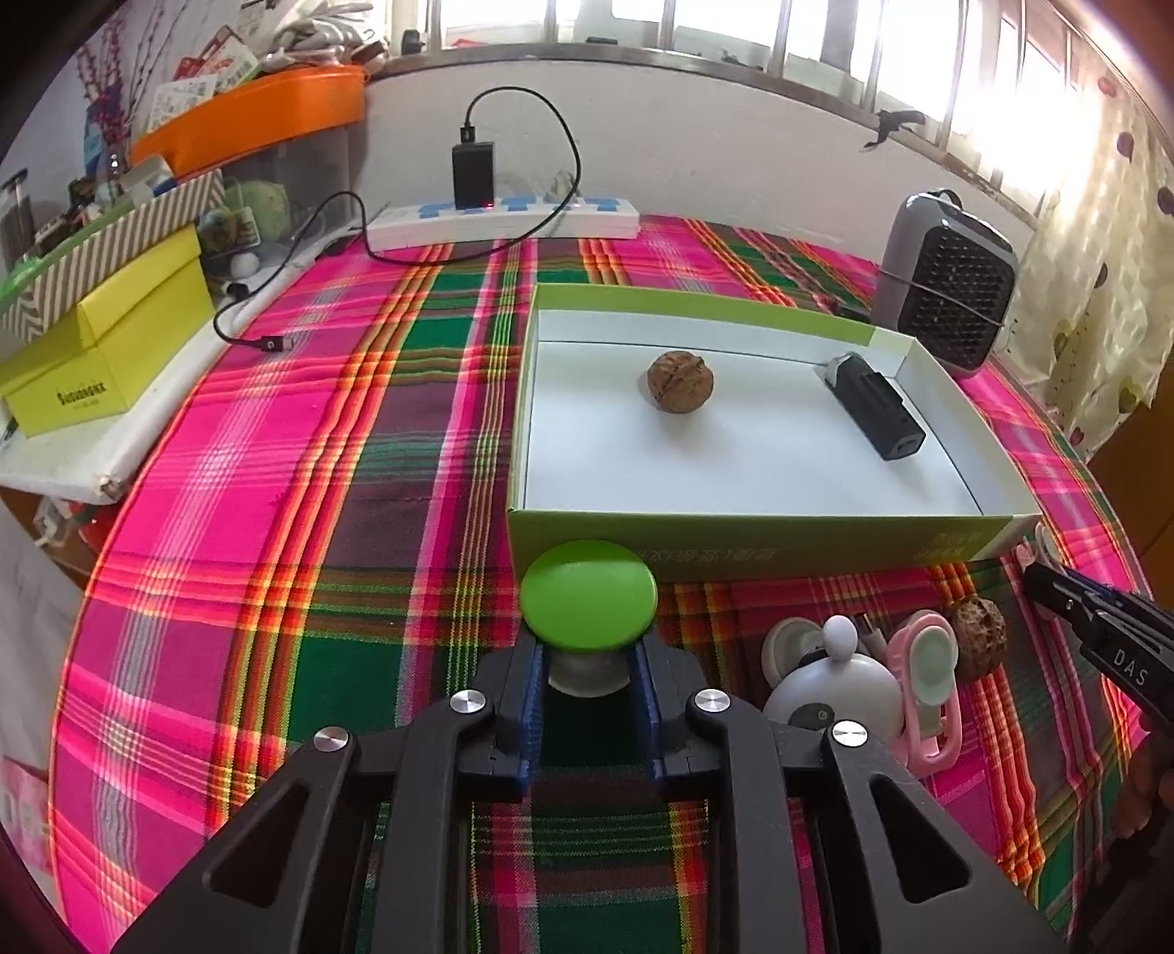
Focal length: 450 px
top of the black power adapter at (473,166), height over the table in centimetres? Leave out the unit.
9.8
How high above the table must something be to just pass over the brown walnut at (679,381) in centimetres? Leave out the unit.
2.6
